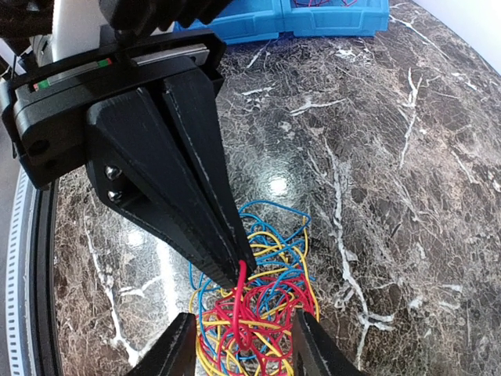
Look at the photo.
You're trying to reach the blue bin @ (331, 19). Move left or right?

For the blue bin @ (331, 19), it's right.

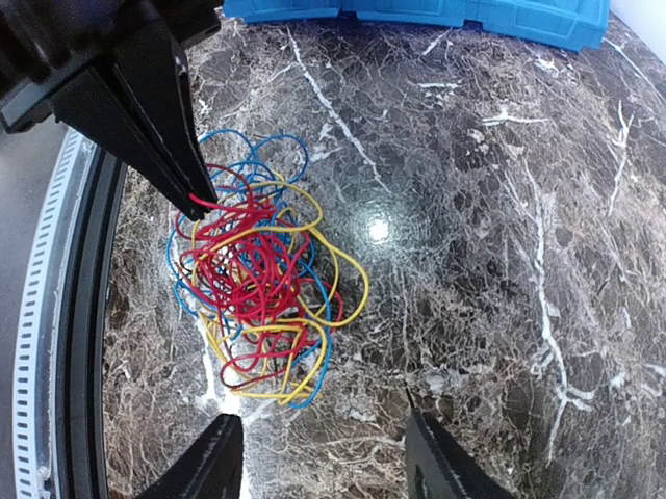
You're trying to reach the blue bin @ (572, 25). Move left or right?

For the blue bin @ (572, 25), it's right.

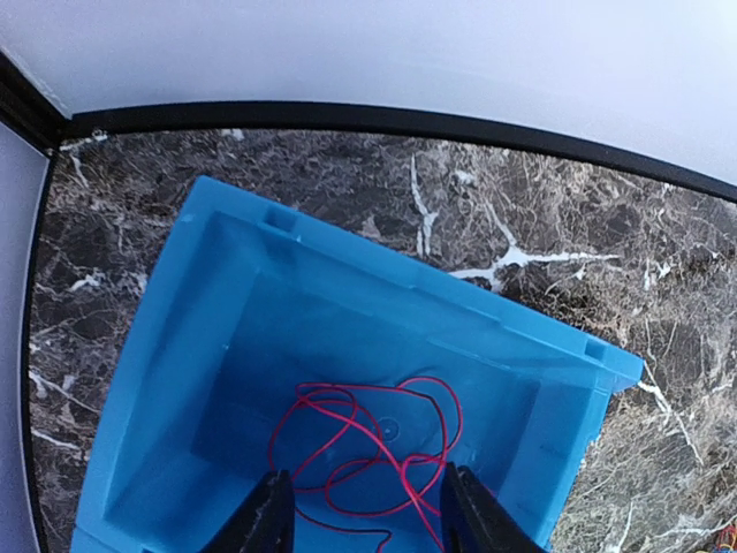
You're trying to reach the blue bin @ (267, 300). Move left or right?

For the blue bin @ (267, 300), it's left.

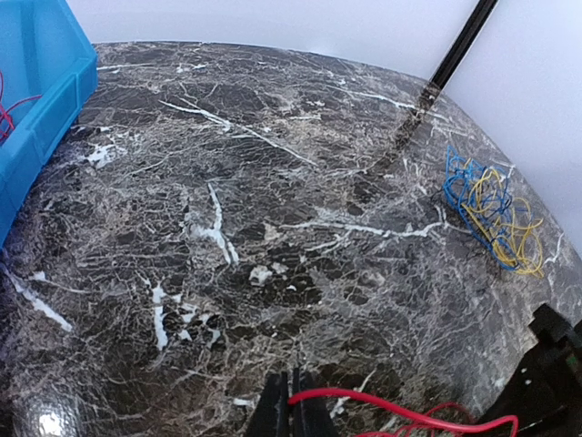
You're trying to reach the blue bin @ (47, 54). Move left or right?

For the blue bin @ (47, 54), it's left.

